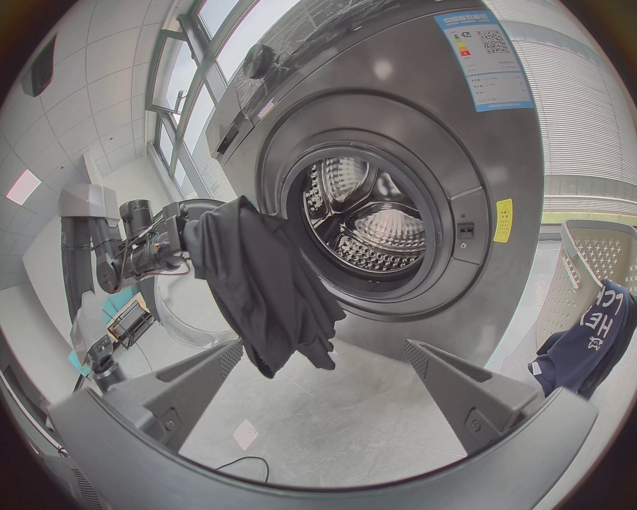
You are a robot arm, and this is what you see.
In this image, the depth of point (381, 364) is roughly 19.3 in.
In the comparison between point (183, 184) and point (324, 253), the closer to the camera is point (324, 253).
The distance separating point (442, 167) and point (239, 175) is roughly 15.9 in.
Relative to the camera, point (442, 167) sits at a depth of 6.2 in.
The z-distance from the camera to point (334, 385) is 19.2 in.
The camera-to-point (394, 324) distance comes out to 14.5 in.
